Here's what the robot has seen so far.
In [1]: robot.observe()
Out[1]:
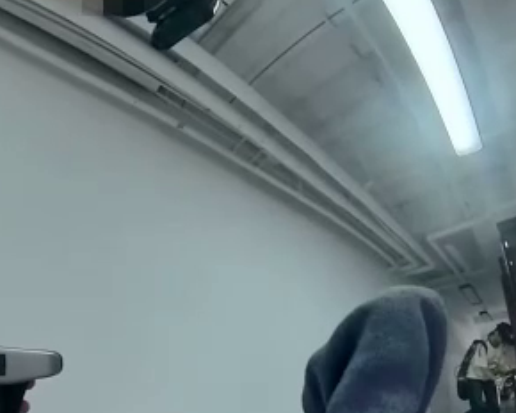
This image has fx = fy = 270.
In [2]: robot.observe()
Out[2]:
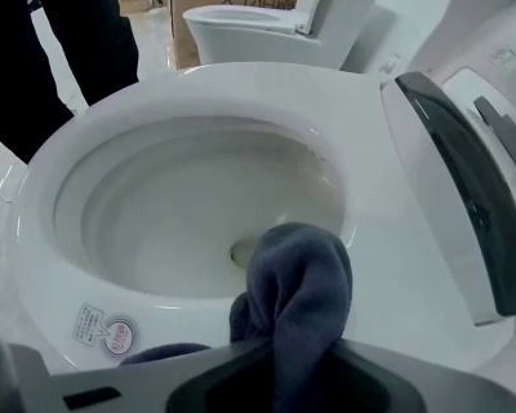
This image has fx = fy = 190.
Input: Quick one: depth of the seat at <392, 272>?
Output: 0.12 meters.
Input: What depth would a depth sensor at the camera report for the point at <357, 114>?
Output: 0.21 meters.
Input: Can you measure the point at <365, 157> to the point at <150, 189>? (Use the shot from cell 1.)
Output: 1.53 meters.
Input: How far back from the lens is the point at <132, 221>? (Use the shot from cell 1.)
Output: 1.36 meters.
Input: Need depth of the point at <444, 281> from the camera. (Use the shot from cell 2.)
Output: 0.10 meters.
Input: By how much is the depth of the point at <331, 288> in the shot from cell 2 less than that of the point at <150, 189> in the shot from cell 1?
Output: 1.41 meters.
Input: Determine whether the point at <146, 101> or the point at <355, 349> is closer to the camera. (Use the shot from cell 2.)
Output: The point at <355, 349>.
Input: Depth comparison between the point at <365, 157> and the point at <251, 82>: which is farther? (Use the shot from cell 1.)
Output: The point at <365, 157>.
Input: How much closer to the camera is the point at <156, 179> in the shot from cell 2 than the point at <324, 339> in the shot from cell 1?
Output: 1.39 meters.
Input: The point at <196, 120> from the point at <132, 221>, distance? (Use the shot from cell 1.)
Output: 0.78 meters.
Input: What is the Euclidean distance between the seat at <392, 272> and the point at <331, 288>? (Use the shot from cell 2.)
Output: 0.07 meters.
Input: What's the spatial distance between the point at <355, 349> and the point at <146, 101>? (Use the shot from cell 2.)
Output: 0.31 meters.
